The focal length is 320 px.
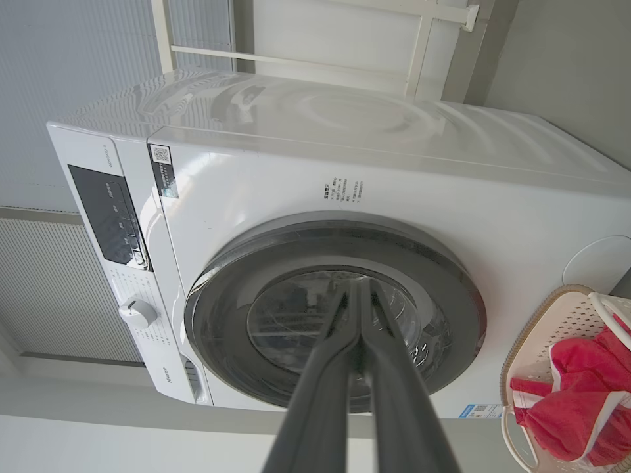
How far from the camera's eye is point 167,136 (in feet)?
1.372

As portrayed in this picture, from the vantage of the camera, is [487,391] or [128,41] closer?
[487,391]

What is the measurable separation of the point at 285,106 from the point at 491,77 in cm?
83.9

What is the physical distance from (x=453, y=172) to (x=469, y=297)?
0.548 ft

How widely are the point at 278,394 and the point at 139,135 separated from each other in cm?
47.3

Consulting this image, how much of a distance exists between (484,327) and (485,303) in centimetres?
3.6

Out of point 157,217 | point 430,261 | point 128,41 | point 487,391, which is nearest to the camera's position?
point 430,261

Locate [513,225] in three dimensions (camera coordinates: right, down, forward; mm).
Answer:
(254, -16, 393)

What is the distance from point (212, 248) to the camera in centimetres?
47.0

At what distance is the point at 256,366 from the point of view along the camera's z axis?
1.818 feet

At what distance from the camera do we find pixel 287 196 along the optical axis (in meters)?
0.421

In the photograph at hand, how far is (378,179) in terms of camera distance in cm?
39.5

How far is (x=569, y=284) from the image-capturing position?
1.379 ft

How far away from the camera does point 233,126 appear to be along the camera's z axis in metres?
0.465

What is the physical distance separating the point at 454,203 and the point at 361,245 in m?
0.128

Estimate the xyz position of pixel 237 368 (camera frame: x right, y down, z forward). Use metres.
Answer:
(-0.131, 0.221, 0.540)

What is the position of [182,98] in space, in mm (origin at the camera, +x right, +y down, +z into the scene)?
(-210, -218, 551)

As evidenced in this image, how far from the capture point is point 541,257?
0.408 metres

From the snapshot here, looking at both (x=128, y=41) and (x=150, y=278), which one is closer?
(x=150, y=278)

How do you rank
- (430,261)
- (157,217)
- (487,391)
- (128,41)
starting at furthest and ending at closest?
1. (128,41)
2. (487,391)
3. (157,217)
4. (430,261)

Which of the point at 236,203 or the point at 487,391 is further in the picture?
the point at 487,391

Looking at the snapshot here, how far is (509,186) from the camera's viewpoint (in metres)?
0.377

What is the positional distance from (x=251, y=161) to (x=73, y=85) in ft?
3.847
